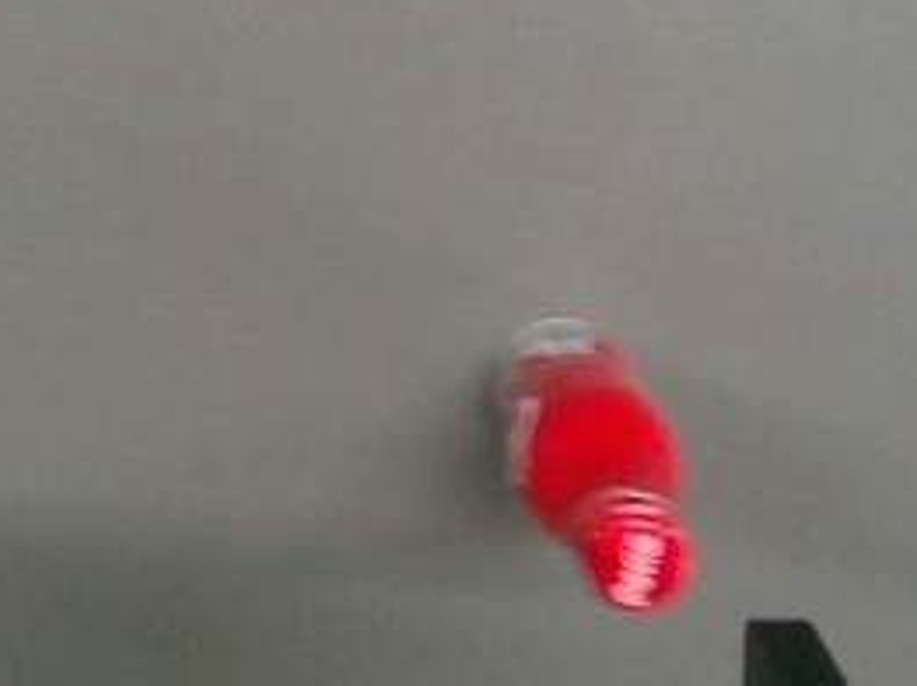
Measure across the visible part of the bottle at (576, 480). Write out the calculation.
Physical size ≈ 5.2 cm
Endpoints: (528, 513), (664, 420)
Apparent size = sqrt((664 - 528)^2 + (513 - 420)^2) = 165 px
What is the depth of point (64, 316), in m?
0.524
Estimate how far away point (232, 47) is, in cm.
51.5
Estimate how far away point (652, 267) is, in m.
0.529
